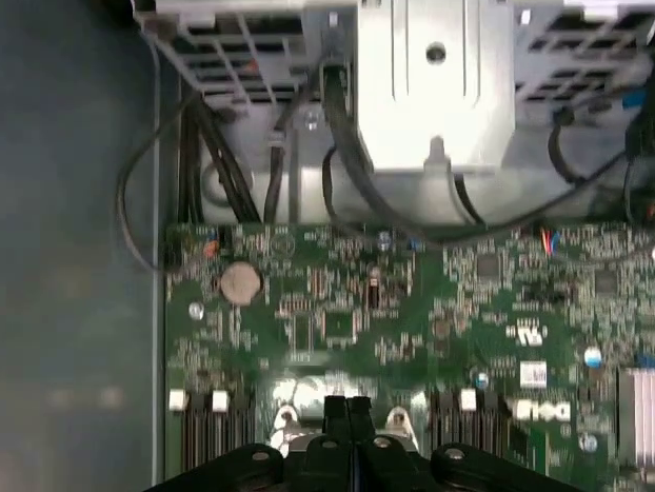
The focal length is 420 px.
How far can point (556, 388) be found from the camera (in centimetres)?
20.4

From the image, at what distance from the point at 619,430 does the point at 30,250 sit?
0.257 m

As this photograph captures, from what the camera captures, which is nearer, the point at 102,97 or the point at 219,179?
the point at 102,97

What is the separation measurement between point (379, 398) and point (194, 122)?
0.174 m

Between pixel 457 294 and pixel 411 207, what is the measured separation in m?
0.051

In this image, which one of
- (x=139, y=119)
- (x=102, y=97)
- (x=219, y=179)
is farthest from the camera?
(x=219, y=179)

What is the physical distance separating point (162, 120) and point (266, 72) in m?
0.062

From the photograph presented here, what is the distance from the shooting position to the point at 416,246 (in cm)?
20.9

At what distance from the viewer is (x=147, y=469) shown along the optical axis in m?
0.196

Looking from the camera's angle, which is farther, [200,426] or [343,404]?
[200,426]

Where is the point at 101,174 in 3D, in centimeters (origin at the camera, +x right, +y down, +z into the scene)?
(-8.6, -2.7, 15.8)

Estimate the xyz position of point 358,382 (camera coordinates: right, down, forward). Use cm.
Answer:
(1.5, 6.8, 20.6)

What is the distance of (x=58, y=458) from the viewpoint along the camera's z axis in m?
0.132

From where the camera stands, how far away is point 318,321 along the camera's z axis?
0.209 meters

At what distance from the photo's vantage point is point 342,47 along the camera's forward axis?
15.6cm

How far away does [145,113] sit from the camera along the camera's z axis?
0.642 ft

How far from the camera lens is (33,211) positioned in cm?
11.9

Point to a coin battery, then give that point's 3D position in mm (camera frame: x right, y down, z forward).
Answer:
(240,282), at (-43, 18, 205)
